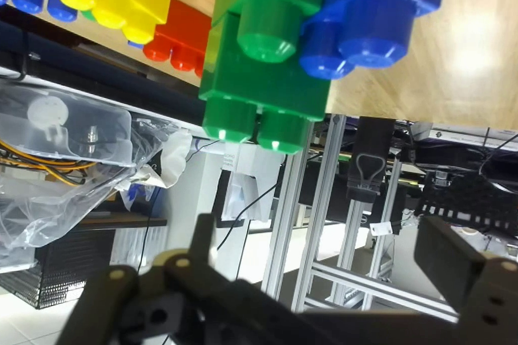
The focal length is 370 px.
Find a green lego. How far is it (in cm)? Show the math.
Pixel: (247, 84)
Edges: (204, 71), (327, 97)
Apparent size = sqrt((327 - 204)**2 + (97 - 71)**2) = 126 px
True size ~ 6.6 cm
Distance from the camera = focal length * true size / apparent size = 370 * 6.6 / 126 = 19.4 cm
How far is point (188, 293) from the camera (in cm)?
10.3
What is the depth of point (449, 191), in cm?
156.0
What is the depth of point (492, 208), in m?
1.475
